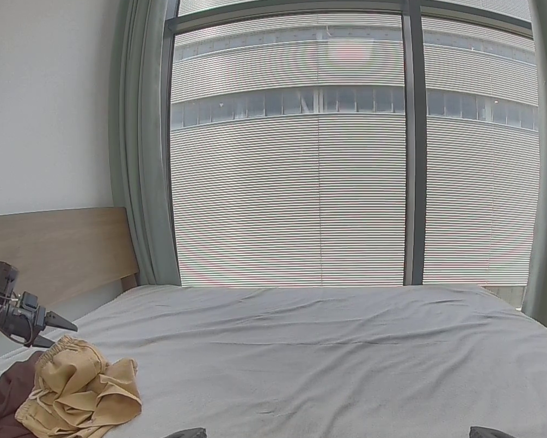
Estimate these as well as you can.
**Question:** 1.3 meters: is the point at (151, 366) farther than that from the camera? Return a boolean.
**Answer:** False

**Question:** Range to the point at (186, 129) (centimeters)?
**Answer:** 175.6 centimeters.

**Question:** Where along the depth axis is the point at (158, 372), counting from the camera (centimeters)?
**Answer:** 66.8 centimeters.

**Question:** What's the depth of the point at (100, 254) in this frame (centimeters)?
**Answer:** 141.2 centimeters.

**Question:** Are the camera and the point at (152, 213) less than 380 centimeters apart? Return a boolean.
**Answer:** True

